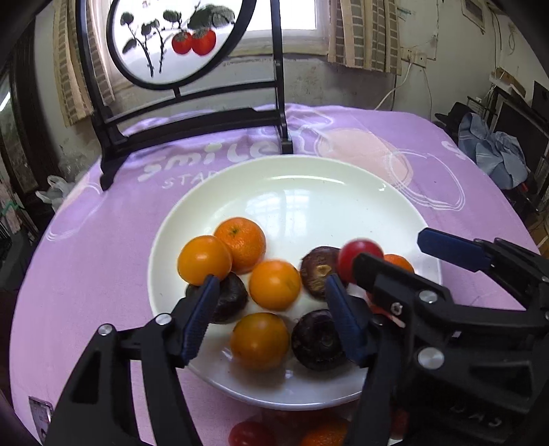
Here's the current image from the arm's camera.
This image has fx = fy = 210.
<question>What width must the gripper clear to close on the orange fruit? Answer in inches.</question>
<answer>1.3</answer>
<question>The purple-clothed bench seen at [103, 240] or the orange fruit: which one is farther away from the camera?</question>
<answer>purple-clothed bench</answer>
<question>What depth does the camera see the white plate at? Answer in inches.</question>
<answer>9.1</answer>
